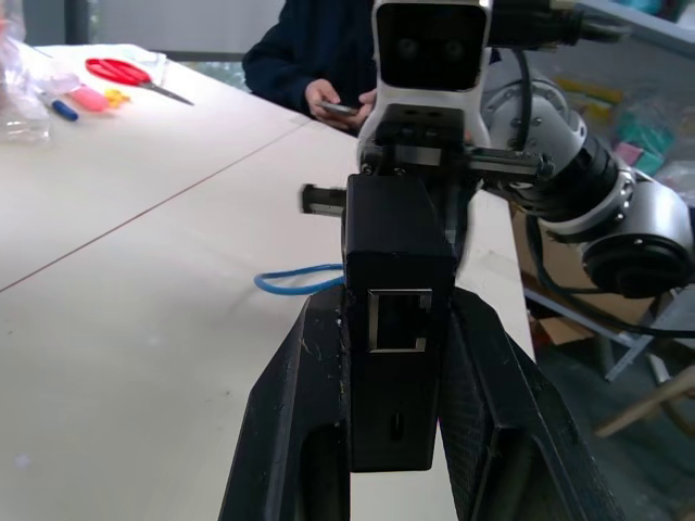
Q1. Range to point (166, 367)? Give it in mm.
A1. Depth: 256mm.

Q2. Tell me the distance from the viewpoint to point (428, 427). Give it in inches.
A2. Estimated at 3.6in.

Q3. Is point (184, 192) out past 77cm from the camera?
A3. No.

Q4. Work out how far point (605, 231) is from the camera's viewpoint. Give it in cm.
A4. About 27.8cm from the camera.

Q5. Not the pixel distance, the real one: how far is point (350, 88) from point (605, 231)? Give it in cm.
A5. It's about 72.7cm.

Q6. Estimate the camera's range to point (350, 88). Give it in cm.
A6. 89.6cm.

